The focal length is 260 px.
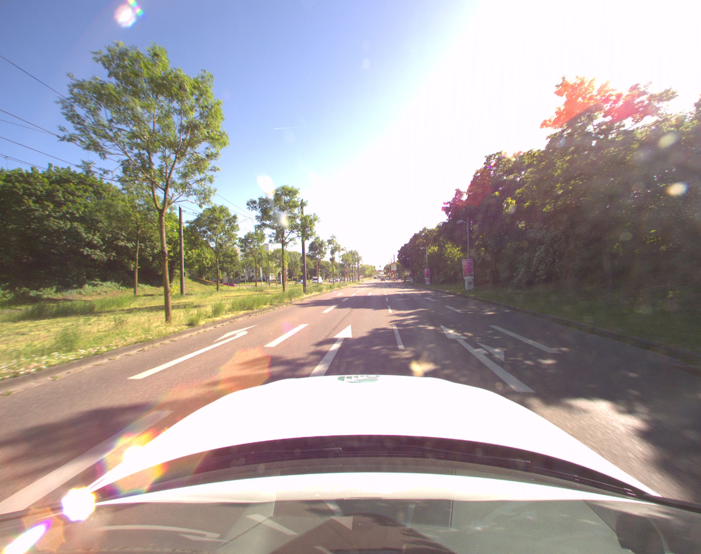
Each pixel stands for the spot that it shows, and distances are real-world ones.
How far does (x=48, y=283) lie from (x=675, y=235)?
43.4 metres

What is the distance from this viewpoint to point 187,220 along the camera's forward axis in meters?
28.9

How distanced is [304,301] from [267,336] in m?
10.5

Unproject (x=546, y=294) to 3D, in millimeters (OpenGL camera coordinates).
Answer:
(10327, -1020, -14140)

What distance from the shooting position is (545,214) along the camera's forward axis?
1174cm

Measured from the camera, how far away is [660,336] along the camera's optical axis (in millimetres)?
5638

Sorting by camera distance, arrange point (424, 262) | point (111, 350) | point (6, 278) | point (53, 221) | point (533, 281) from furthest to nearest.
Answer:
point (424, 262), point (6, 278), point (53, 221), point (533, 281), point (111, 350)

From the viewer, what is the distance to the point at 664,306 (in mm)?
7994

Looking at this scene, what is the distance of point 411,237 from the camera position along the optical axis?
5710 cm

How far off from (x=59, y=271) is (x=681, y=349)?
142 ft

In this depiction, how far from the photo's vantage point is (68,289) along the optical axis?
2573cm

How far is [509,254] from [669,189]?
46.6 feet

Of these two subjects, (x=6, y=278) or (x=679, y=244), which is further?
(x=6, y=278)

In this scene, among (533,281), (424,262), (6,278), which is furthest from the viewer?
(424,262)

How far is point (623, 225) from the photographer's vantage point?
1411cm

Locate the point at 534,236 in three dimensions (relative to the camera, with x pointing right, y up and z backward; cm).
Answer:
(1466, 319, -2146)

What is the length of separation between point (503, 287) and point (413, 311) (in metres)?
14.2

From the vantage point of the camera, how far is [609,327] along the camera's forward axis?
264 inches

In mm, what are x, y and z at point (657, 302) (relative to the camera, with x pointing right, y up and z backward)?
(9666, -846, -8387)

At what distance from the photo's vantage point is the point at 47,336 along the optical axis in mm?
6451

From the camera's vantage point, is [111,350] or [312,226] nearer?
[111,350]

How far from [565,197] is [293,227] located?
15.5 m
